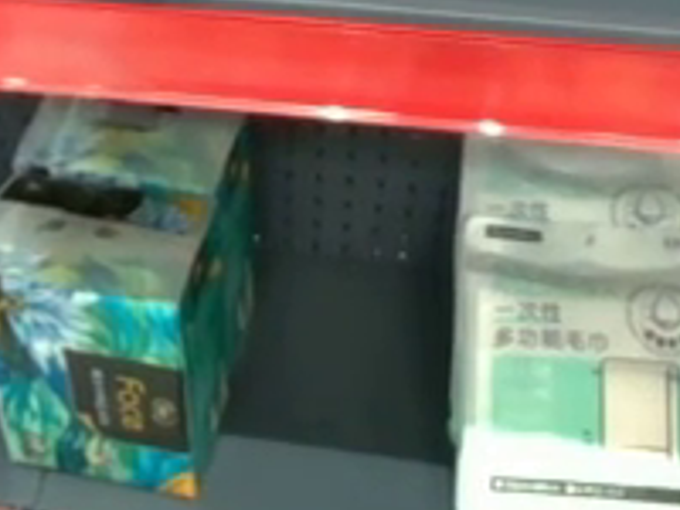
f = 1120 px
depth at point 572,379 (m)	0.721
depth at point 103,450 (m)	0.697
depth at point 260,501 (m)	0.724
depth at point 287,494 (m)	0.729
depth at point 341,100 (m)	0.450
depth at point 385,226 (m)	0.882
